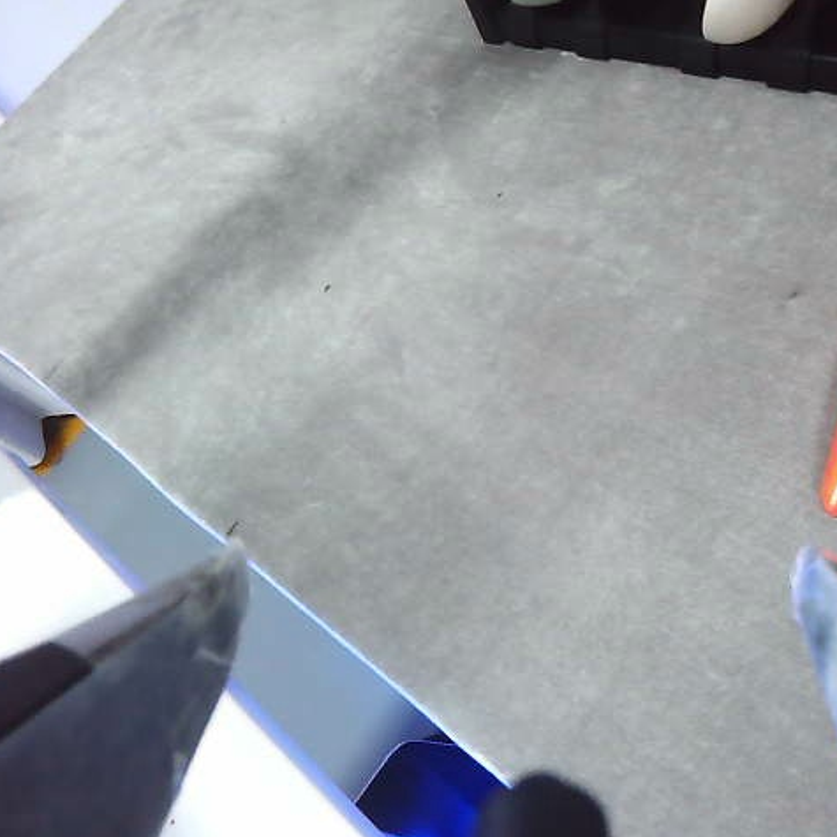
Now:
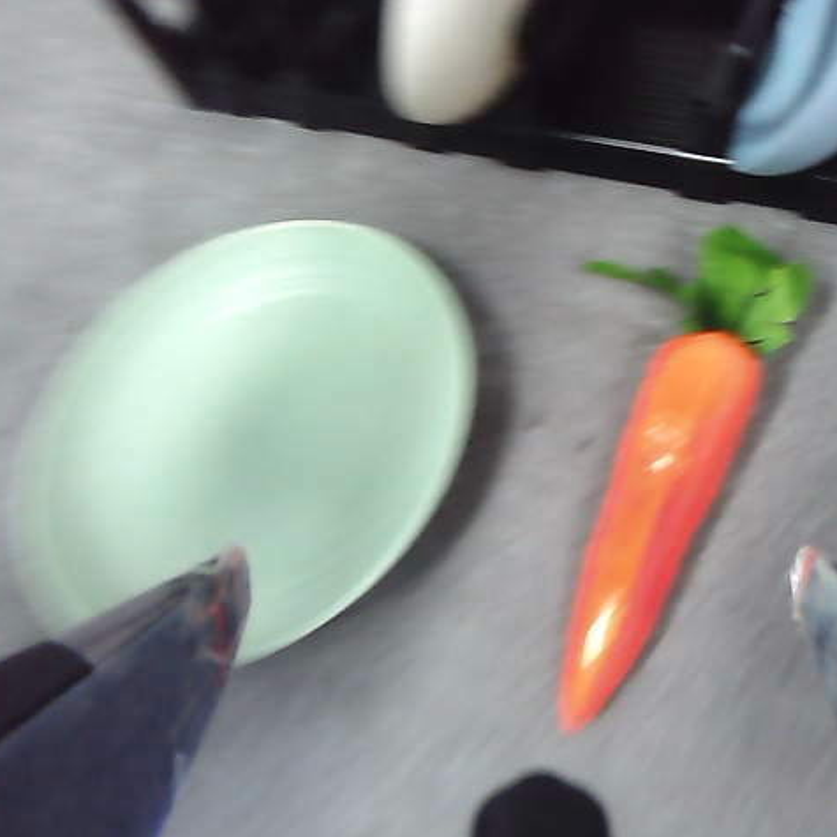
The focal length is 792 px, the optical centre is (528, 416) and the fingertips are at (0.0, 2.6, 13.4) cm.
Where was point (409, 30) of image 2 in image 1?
out of view
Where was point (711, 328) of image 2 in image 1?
out of view
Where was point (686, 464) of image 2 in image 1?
out of view
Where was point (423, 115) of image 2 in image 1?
[714, 31]
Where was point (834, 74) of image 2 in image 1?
out of view
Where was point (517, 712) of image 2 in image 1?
[779, 504]
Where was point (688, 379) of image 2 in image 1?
out of view
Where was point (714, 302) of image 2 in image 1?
out of view
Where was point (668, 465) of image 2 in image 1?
out of view
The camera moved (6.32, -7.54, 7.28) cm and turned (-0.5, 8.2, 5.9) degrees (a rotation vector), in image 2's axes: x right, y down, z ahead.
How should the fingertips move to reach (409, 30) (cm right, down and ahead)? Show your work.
Same point in image 1: out of view, so can't triangulate
Estimated depth ≈ 28.1 cm
Right of the camera = (x − centre x) × depth ÷ focal length = (409 − 528) × 28.1 ÷ 792 = -4.2 cm
Down from the camera = (y − centre y) × depth ÷ focal length = (30 − 416) × 28.1 ÷ 792 = -13.7 cm
From the fingertips = (right, down, depth) − fingertips = (-4.2, -13.7, 28.1) − (0.0, 2.6, 13.4) = (-4.2, -16.3, 14.7) cm
If I closed now, would that point be between the fingertips? no
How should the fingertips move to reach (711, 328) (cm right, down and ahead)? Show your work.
Same point in image 1: out of view, so can't triangulate
Estimated depth ≈ 29.7 cm
Right of the camera = (x − centre x) × depth ÷ focal length = (711 − 528) × 29.7 ÷ 792 = 6.9 cm
Down from the camera = (y − centre y) × depth ÷ focal length = (328 − 416) × 29.7 ÷ 792 = -3.3 cm
From the fingertips = (right, down, depth) − fingertips = (6.9, -3.3, 29.7) − (0.0, 2.6, 13.4) = (6.9, -5.9, 16.3) cm
If I closed now, would that point be between the fingertips? no
